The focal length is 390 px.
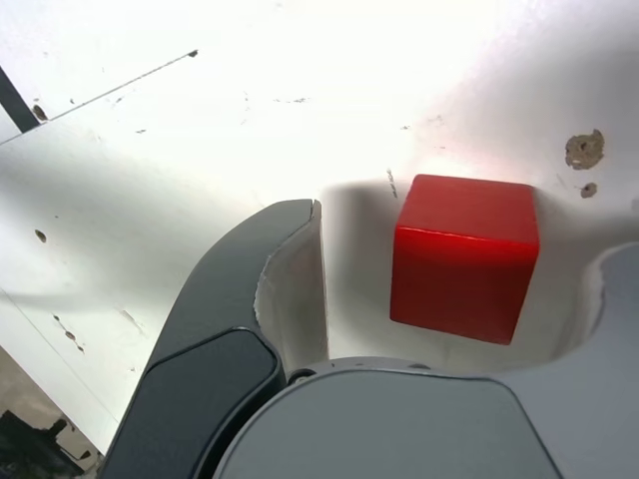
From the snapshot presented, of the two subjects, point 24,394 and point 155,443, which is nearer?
point 155,443

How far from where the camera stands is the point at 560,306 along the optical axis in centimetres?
15.7

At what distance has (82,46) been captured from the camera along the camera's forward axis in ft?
0.570

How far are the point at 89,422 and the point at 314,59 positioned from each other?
0.509 m

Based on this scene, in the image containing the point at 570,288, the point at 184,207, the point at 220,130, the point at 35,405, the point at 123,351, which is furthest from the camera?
the point at 35,405

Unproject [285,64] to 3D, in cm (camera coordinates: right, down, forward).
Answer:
(-1.2, -6.6, 14.5)

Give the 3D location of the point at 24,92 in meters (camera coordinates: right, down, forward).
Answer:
(-0.153, -0.078, 0.203)

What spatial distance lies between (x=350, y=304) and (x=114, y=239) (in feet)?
0.507

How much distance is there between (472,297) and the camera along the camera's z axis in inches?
4.73

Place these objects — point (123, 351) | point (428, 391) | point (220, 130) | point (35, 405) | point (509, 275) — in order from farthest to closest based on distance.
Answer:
1. point (35, 405)
2. point (123, 351)
3. point (220, 130)
4. point (509, 275)
5. point (428, 391)

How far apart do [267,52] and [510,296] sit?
11.9 centimetres

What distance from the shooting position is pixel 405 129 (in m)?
0.141

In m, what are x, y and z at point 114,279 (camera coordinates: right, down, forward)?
(-0.140, 0.028, 0.269)

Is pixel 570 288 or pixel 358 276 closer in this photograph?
pixel 570 288

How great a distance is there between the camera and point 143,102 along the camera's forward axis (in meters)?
0.178

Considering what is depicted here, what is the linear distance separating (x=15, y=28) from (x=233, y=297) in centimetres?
19.4

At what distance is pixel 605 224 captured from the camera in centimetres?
13.4

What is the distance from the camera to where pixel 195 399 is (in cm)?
6.3

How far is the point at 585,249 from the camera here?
0.141 metres

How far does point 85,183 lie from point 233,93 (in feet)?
0.402

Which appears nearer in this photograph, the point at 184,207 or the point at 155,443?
the point at 155,443

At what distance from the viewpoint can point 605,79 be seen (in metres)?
0.113
